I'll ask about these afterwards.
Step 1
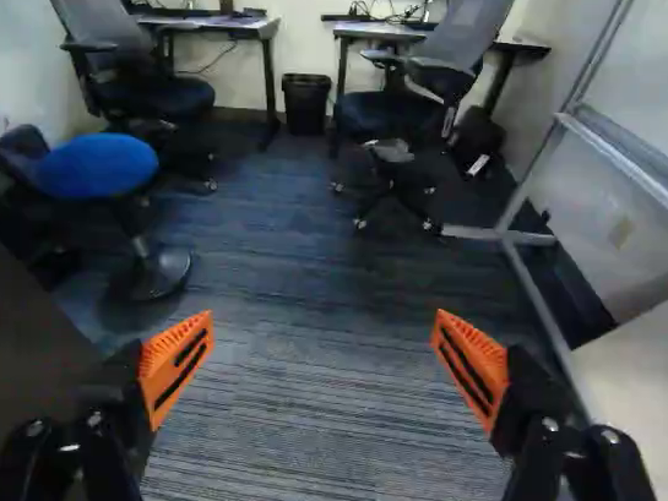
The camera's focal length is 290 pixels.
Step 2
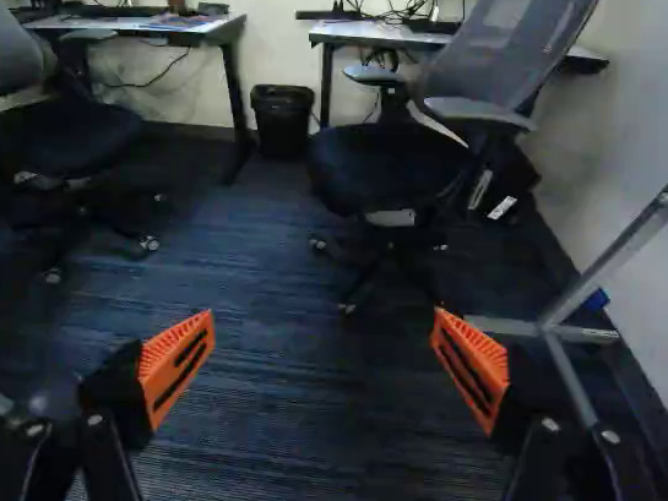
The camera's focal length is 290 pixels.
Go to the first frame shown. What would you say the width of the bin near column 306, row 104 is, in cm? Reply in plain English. The bin near column 306, row 104: about 31 cm.
